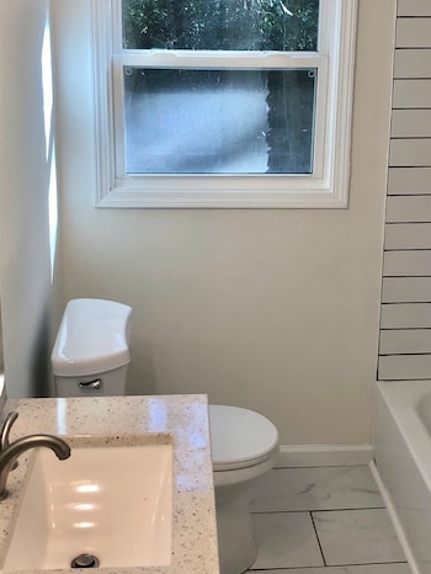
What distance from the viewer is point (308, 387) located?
3.15 metres

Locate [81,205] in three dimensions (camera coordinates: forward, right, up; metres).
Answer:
(2.88, -0.48, 0.30)

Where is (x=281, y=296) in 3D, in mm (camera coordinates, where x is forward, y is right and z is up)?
(3019, 246, -32)

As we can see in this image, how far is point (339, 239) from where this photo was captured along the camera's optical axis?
295cm

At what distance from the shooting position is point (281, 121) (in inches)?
114

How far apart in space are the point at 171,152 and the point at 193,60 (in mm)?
341

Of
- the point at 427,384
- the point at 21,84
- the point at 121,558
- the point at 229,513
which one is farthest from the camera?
the point at 427,384

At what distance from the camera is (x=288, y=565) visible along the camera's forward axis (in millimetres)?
2722

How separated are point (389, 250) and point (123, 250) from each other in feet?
3.19

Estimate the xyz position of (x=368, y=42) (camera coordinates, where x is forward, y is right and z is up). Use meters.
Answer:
(2.71, 0.53, 0.84)

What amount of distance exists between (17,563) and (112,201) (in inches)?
59.8

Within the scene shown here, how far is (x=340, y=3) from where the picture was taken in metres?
2.66

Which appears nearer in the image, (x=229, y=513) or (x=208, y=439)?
(x=208, y=439)

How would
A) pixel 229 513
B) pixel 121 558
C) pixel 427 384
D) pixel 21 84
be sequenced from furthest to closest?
1. pixel 427 384
2. pixel 229 513
3. pixel 21 84
4. pixel 121 558

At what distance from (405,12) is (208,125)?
786 mm

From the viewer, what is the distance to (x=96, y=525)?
1812 mm

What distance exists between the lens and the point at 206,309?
302 centimetres

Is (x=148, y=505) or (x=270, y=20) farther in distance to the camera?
(x=270, y=20)

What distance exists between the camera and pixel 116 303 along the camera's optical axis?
9.08 feet

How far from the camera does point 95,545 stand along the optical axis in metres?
1.78

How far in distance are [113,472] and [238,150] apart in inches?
56.1

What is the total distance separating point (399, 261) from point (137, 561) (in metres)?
1.64
